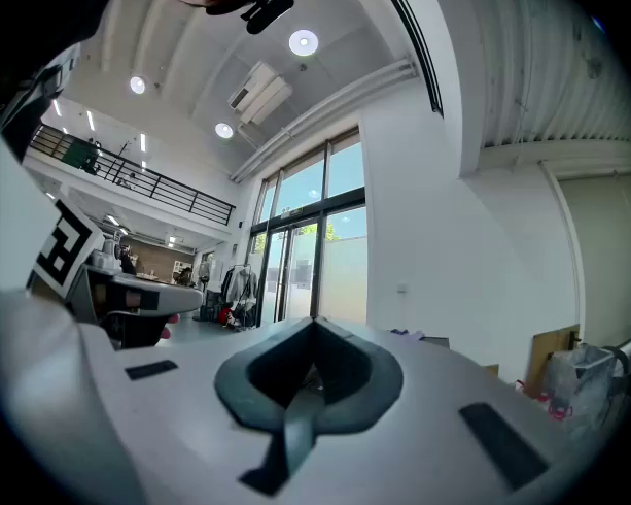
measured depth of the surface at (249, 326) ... 3.09 m
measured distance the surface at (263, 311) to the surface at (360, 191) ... 3.08 m
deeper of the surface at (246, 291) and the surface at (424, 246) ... The surface at (246, 291)
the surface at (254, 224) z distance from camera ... 4.38 m
